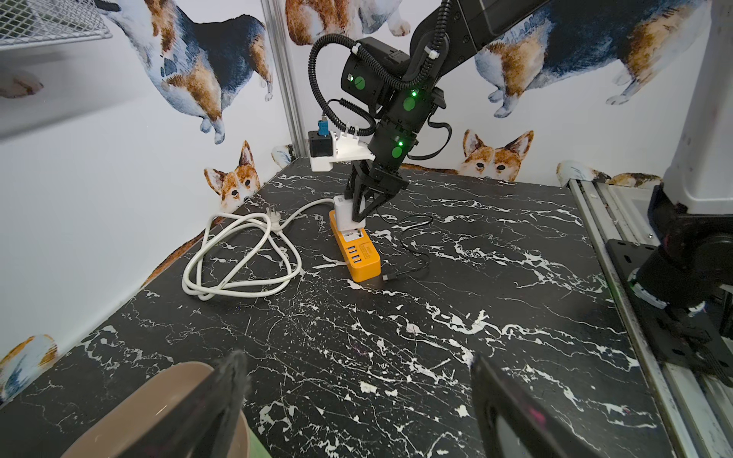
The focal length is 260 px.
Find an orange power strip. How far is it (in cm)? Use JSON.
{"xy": [360, 253], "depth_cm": 41.2}
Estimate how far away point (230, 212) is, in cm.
63.4
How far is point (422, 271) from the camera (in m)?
0.426
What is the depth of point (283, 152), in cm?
77.8
